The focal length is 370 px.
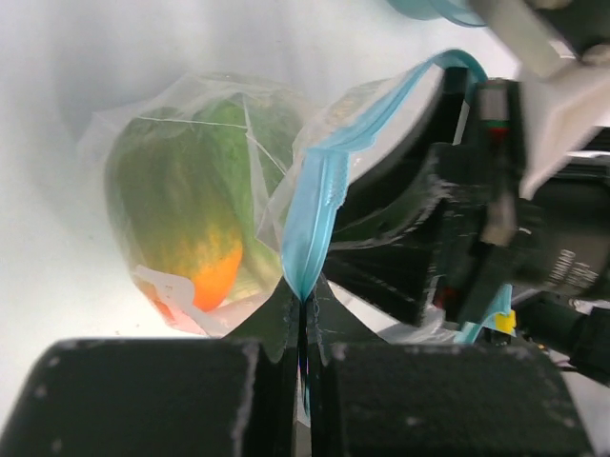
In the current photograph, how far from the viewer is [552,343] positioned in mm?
483

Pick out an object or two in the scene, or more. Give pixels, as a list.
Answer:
- green cabbage [186,176]
- yellow-orange fruit [217,276]

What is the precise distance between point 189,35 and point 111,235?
0.527 ft

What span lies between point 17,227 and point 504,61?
1.654ft

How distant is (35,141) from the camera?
0.247m

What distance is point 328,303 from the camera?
4.10 inches

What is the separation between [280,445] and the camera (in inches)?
2.55

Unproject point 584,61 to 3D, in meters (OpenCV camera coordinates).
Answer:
(0.072, -0.042, 0.097)

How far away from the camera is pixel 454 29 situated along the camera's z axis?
15.48 inches

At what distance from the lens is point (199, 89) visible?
0.287m

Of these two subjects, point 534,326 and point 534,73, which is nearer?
point 534,73

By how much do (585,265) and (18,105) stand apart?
32.0cm

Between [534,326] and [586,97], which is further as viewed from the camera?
[534,326]

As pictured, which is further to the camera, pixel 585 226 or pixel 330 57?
pixel 330 57

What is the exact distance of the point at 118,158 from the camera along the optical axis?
0.266 metres

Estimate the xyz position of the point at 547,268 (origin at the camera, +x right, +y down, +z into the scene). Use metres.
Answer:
(0.090, 0.017, 0.139)

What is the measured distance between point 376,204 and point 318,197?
65 mm

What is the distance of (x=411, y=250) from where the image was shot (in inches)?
6.32
